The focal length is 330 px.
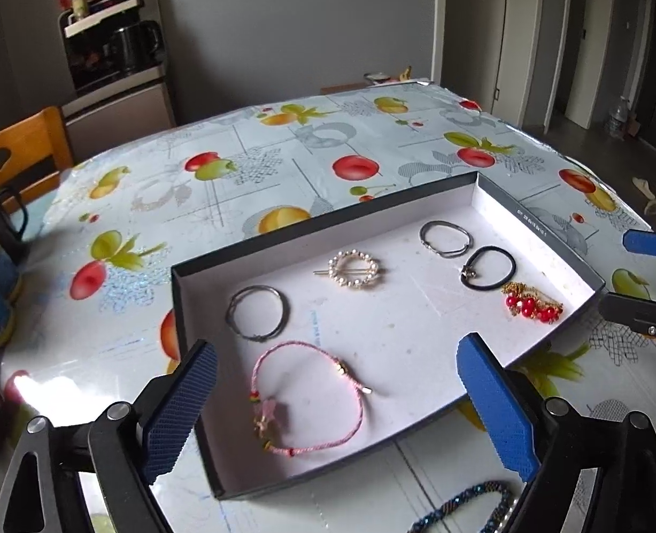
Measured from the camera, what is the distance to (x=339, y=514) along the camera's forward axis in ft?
0.483

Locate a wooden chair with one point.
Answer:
[13, 162]

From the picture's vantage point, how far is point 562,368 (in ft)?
0.622

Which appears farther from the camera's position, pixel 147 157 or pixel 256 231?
pixel 147 157

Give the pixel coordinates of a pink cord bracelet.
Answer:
(309, 397)

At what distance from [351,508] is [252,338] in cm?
13.3

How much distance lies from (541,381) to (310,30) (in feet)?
4.803

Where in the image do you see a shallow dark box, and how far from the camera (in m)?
(189, 311), 0.231 m

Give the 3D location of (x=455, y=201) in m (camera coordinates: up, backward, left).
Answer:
(0.064, -0.306, -0.127)

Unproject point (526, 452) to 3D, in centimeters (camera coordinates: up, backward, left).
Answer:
(-4.6, -5.9, -4.7)

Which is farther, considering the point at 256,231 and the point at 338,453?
the point at 256,231

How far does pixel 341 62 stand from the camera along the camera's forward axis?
4.262ft

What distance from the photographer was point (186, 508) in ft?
0.484

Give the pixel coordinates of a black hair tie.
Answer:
(488, 270)

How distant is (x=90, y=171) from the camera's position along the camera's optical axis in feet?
1.476

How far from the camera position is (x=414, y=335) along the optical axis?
22.2cm

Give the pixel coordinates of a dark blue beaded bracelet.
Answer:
[462,528]

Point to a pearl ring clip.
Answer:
(353, 270)

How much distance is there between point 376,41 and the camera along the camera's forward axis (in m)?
1.267

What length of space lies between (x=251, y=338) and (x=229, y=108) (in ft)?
4.343

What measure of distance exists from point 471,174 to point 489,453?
24.7cm

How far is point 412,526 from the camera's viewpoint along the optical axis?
13.5 centimetres
